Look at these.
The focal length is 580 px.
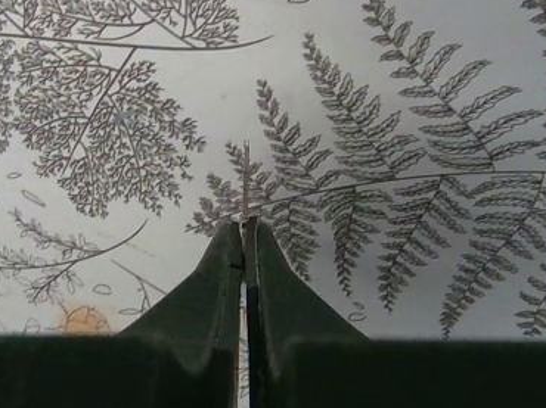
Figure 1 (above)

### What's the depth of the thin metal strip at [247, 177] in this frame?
From the lens, the thin metal strip at [247, 177] is about 0.167 m away.

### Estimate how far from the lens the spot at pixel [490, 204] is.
Measured from the camera, the spot at pixel [490, 204] is 0.153 m away.

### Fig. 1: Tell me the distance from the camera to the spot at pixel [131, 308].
Relative to the camera, the spot at pixel [131, 308] sits at a depth of 0.200 m.

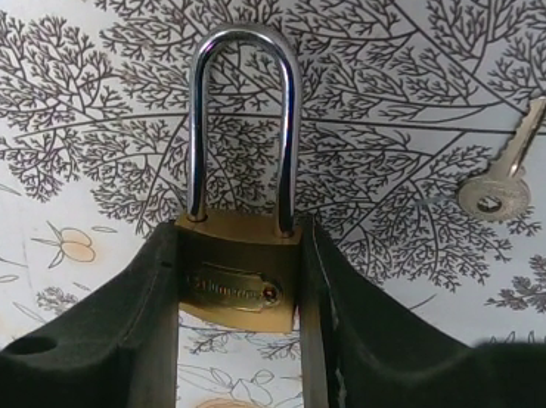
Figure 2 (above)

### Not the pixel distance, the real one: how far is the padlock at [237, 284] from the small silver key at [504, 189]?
The distance of the padlock at [237, 284] from the small silver key at [504, 189] is about 0.064 m.

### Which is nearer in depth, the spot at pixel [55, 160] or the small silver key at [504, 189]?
Out of the spot at pixel [55, 160] and the small silver key at [504, 189], closest to the camera is the small silver key at [504, 189].

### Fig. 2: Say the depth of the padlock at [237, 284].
The image puts the padlock at [237, 284] at a depth of 0.136 m.

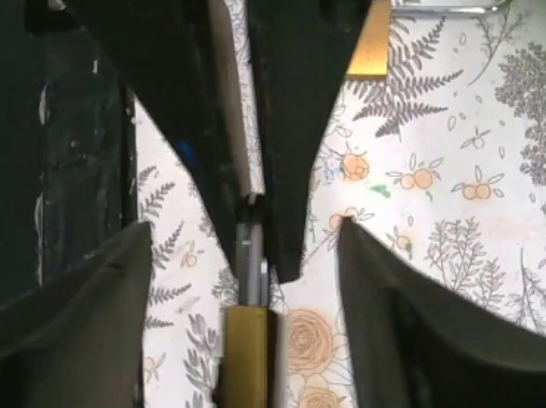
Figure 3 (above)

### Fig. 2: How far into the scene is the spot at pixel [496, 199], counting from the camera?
The spot at pixel [496, 199] is at a depth of 0.133 m.

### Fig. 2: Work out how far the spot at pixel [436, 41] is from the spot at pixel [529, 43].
The spot at pixel [436, 41] and the spot at pixel [529, 43] are 0.017 m apart.

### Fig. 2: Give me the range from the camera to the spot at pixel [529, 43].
The camera sees the spot at pixel [529, 43] at a depth of 0.107 m.

